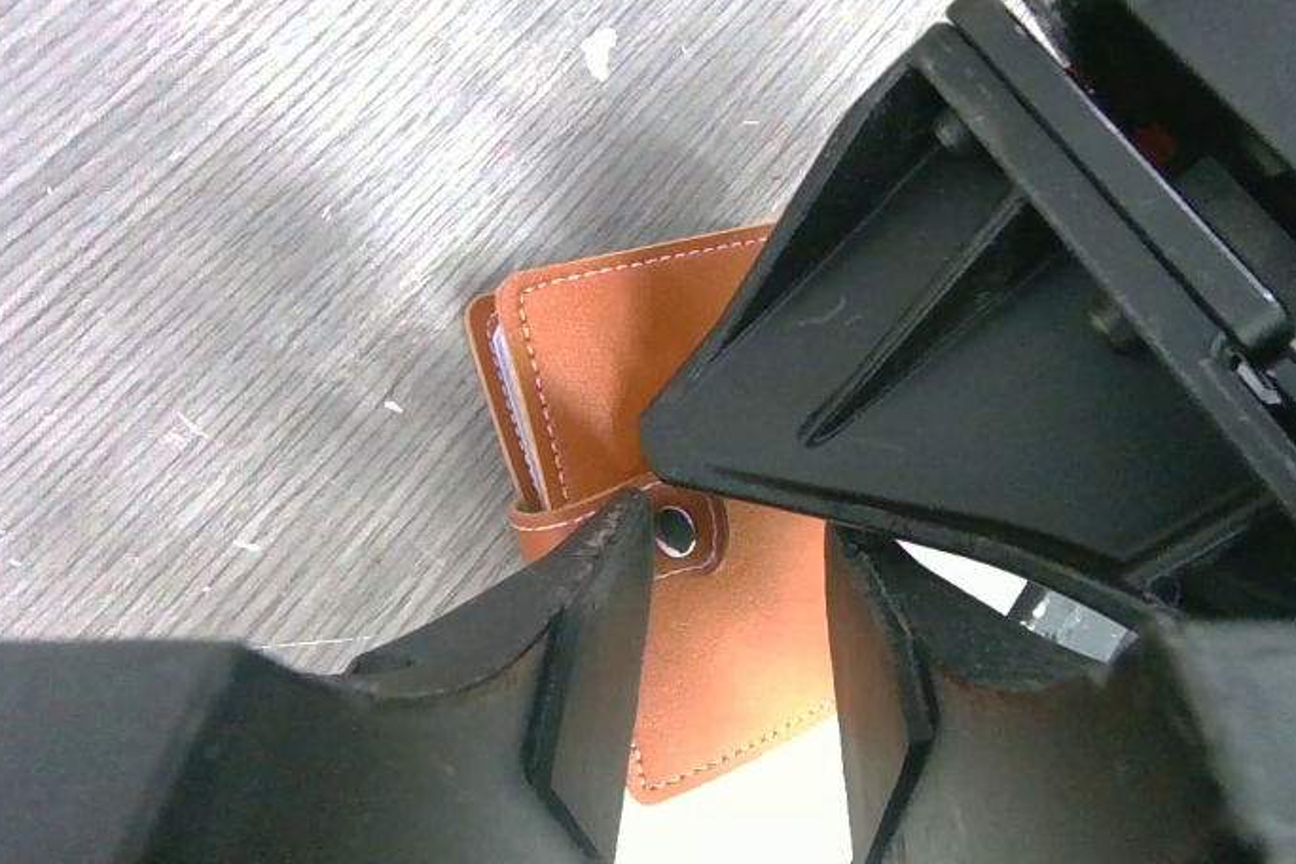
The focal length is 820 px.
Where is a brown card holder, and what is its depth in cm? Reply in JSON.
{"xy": [588, 328], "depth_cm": 14.2}
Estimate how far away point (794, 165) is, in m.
0.19
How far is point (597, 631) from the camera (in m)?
0.10
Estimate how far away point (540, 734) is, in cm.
7.3
